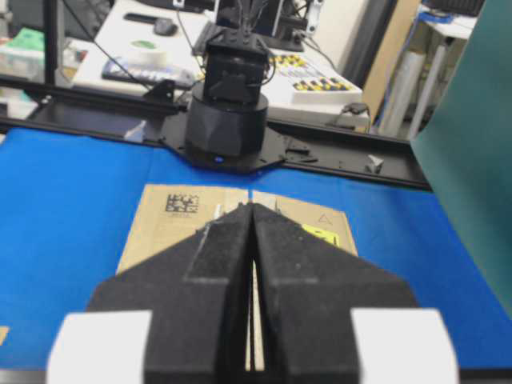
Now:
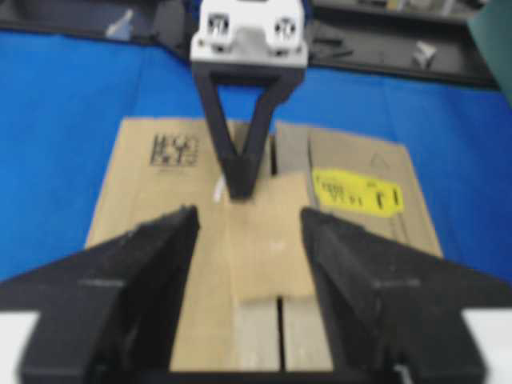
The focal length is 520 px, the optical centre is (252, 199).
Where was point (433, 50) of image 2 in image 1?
[381, 160]
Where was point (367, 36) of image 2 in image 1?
[330, 149]
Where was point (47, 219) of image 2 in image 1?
[77, 261]
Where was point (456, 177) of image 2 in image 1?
[394, 250]
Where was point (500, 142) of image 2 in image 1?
[431, 228]
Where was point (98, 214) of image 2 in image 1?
[130, 237]
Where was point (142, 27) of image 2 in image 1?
[152, 134]
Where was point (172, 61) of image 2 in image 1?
[174, 158]
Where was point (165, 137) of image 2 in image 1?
[175, 195]
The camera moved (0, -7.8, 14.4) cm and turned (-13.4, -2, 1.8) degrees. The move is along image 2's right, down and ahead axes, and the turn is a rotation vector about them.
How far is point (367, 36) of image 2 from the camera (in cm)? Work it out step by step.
Match in image 1: (330, 149)
Lens distortion: small
Without the rotation = (330, 149) rotated by (13.4, 2, -1.8) degrees = (350, 17)
Disparity in y = 17 - 36 = -19 px
Pixels from centre = 17 - 199 = -182 px
Depth = (focal length × move down - pixels from centre × move ahead) / disparity = (520 × (-7.8) - (-182) × 14.4) / (-19) = (-4056 - (-2620.8)) / (-19) = -1435.2 / (-19) = 75.5 cm
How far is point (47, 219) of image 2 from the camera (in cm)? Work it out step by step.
Match in image 1: (77, 261)
Lens distortion: small
Without the rotation = (77, 261) rotated by (13.4, 2, -1.8) degrees = (97, 144)
Disparity in y = 144 - 219 = -75 px
Pixels from centre = 144 - 199 = -55 px
Depth = (focal length × move down - pixels from centre × move ahead) / disparity = (520 × (-7.8) - (-55) × 14.4) / (-75) = (-4056 - (-792)) / (-75) = -3264 / (-75) = 43.5 cm
